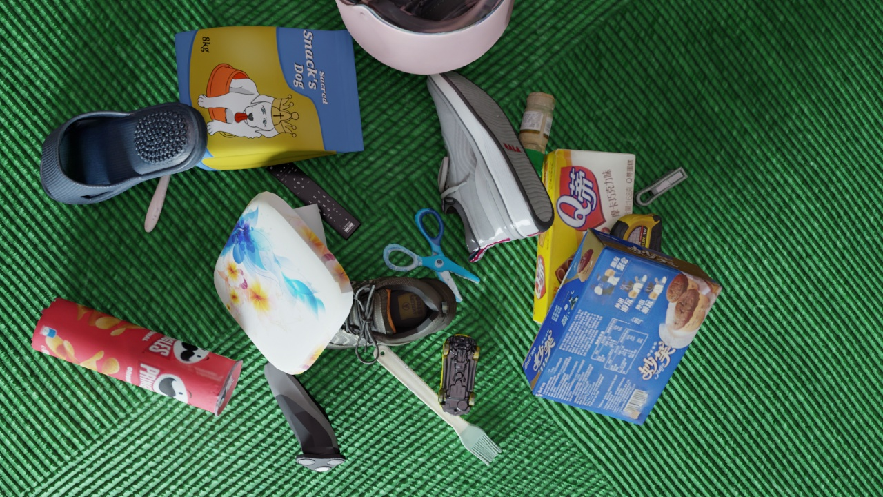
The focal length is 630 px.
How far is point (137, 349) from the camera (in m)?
0.740
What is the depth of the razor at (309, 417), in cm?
80.4
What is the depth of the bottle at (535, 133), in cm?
84.2
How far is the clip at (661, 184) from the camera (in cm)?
85.7
